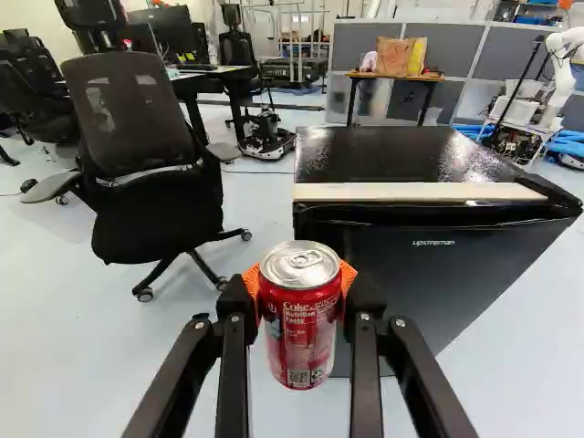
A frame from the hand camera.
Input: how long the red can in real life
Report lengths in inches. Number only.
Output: 4.6
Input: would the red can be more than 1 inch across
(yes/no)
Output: Yes.
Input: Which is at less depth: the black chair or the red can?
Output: red can
